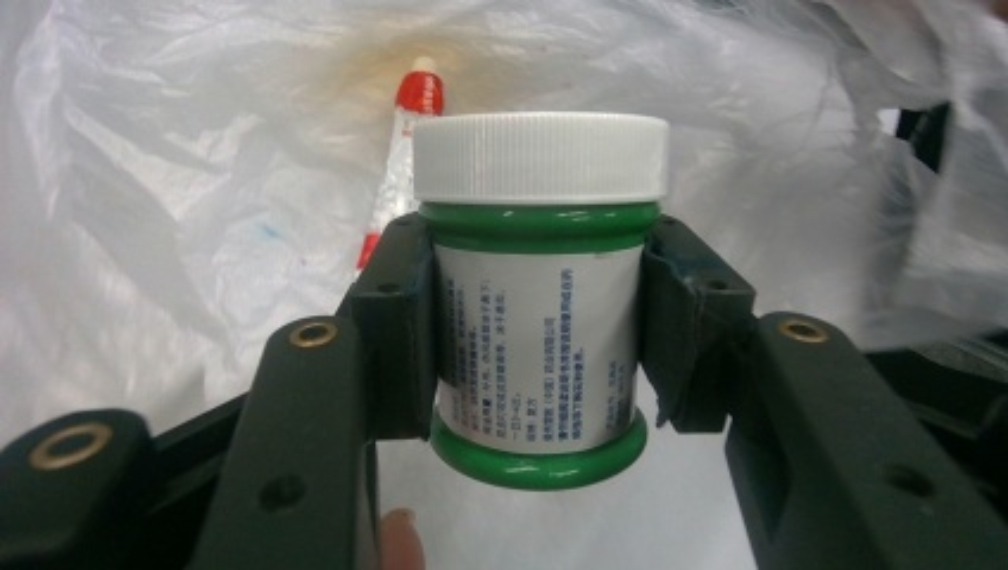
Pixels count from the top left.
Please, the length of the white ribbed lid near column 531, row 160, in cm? roughly 4.4 centimetres
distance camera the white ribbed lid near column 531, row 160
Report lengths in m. roughly 0.081 metres
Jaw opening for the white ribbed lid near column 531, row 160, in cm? roughly 1.4 centimetres
